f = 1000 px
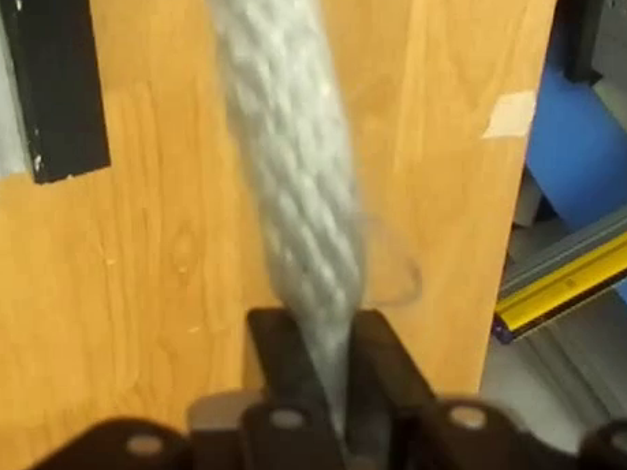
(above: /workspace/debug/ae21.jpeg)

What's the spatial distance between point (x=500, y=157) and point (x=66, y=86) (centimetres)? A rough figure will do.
About 25 cm.
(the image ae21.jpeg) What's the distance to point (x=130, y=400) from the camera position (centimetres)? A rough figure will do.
About 49 cm.
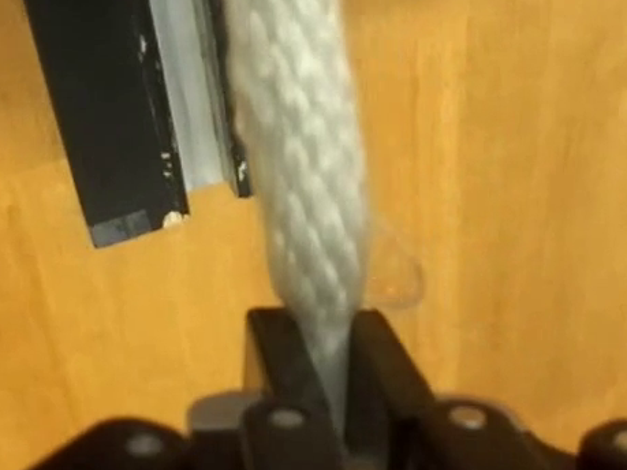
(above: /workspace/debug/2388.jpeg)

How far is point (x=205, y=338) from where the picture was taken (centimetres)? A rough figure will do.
About 37 cm.
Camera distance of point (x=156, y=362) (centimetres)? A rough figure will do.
About 36 cm.
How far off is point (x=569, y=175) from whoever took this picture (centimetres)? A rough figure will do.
About 39 cm.
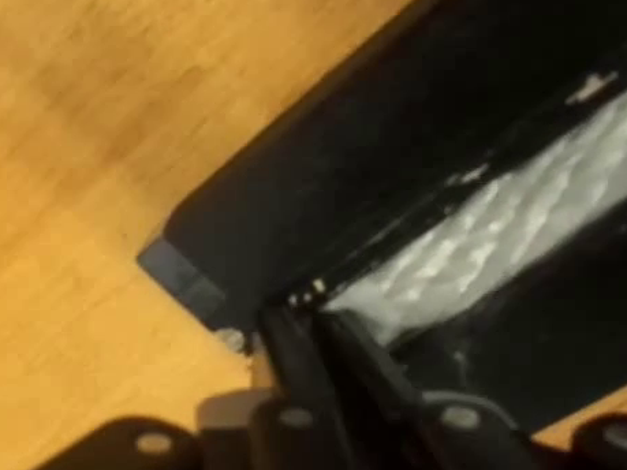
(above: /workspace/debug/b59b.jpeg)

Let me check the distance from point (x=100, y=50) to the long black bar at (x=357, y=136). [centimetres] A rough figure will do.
About 8 cm.
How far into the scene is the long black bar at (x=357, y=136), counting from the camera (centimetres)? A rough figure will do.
About 16 cm.
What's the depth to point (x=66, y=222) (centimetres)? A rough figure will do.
About 24 cm.
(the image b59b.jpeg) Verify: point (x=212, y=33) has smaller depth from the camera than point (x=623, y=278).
No.
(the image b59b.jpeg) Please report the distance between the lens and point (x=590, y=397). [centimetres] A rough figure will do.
About 17 cm.
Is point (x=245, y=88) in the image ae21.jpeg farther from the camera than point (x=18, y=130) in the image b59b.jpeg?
No.
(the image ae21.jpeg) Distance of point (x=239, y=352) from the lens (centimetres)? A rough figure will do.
About 50 cm.
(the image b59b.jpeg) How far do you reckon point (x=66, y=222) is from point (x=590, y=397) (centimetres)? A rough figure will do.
About 13 cm.
